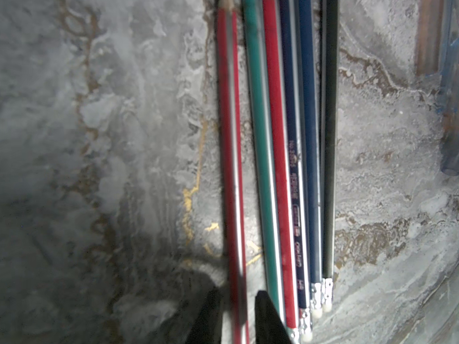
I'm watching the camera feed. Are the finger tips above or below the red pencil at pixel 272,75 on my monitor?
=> below
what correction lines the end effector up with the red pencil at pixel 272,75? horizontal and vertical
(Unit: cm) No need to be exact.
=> right by 1 cm, then up by 8 cm
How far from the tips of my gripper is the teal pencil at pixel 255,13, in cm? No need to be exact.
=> about 11 cm
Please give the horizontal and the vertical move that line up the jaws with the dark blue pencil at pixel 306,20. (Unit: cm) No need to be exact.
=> right by 3 cm, then up by 10 cm
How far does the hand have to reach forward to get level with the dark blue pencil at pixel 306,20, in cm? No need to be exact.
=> about 5 cm
